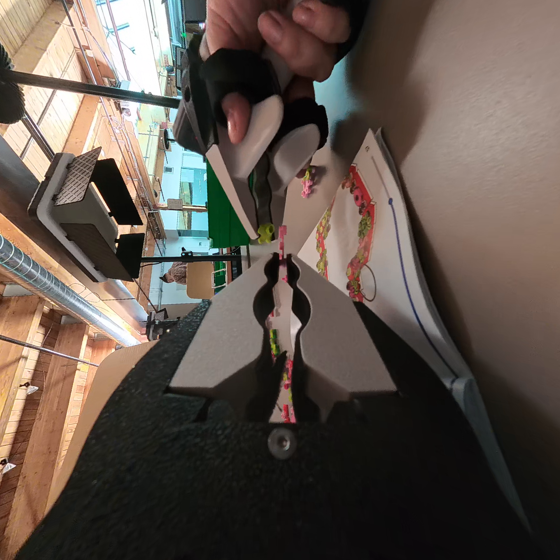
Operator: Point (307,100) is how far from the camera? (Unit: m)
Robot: Approximately 0.167 m
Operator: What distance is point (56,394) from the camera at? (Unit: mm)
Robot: Approximately 3595 mm
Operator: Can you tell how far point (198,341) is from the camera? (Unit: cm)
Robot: Approximately 7.8 cm
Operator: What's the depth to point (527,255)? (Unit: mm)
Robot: Approximately 68 mm
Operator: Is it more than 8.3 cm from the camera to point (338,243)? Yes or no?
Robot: Yes
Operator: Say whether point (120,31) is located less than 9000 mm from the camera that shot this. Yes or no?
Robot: Yes
